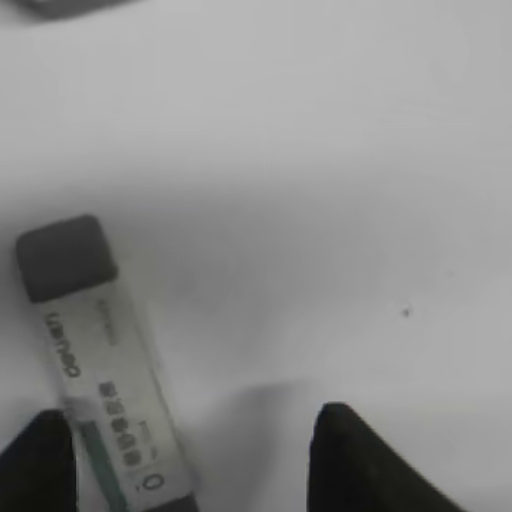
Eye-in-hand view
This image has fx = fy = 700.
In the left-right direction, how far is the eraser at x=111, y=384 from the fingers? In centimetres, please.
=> 1.4 cm left
